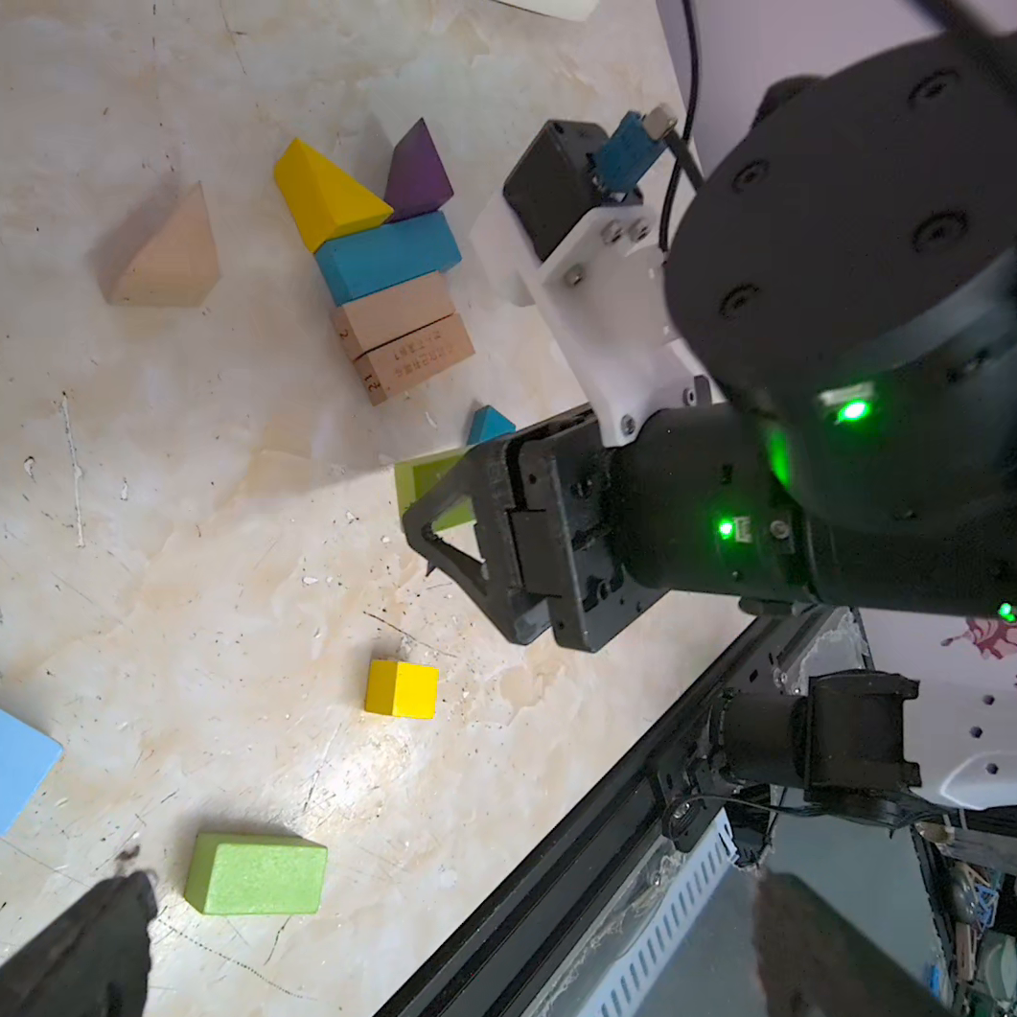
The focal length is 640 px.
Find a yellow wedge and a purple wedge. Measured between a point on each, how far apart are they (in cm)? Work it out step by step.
Yellow wedge: pixel (326, 196), depth ≈ 31.3 cm
Purple wedge: pixel (418, 174), depth ≈ 35.7 cm
Difference across the image ≈ 5.5 cm
Depth difference = 35.7 - 31.3 = 4.4 cm
Distance = √(difference across the image² + depth difference²) = √(5.5² + 4.4²) = 7.0 cm
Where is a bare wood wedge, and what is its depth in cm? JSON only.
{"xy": [166, 253], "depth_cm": 26.1}
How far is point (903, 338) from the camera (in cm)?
9.9
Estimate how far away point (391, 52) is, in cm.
38.9
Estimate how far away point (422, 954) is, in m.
0.33
